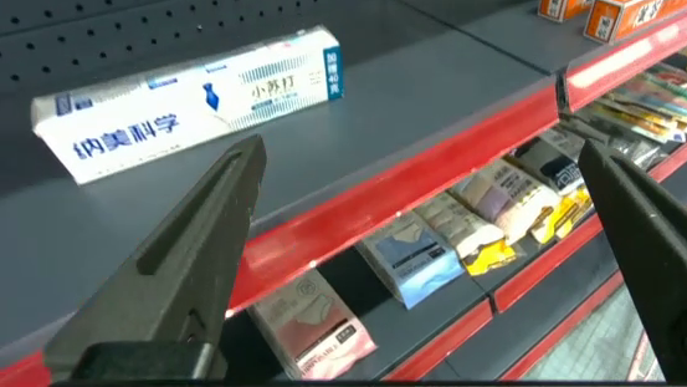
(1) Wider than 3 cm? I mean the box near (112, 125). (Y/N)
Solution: Y
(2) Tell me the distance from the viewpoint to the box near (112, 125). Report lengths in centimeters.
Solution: Roughly 29.4 cm from the viewpoint.
